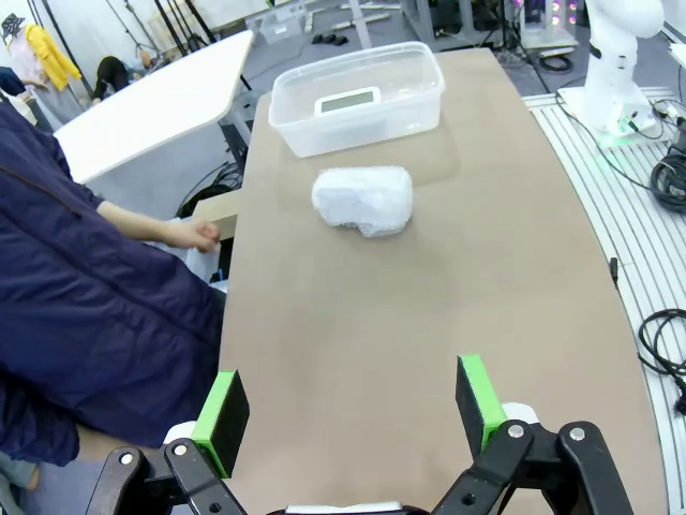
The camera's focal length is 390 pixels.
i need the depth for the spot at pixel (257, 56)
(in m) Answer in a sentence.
I'd estimate 3.168 meters.
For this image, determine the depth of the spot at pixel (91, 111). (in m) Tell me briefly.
Depth: 1.388 meters.
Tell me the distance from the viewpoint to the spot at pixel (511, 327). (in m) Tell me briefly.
Approximately 0.480 meters.
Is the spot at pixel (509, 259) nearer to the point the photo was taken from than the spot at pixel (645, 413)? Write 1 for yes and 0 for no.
0
